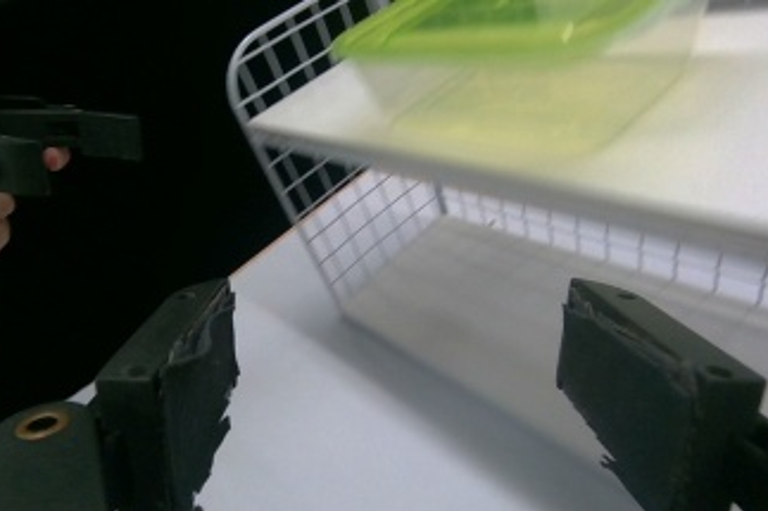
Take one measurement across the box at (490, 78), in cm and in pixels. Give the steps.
True span ≈ 14.1 cm
Edges: (360, 78), (678, 78)
Apparent span = 678 - 360 = 318 px
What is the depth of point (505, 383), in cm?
38.0
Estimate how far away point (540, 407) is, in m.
0.355
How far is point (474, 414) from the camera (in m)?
0.371
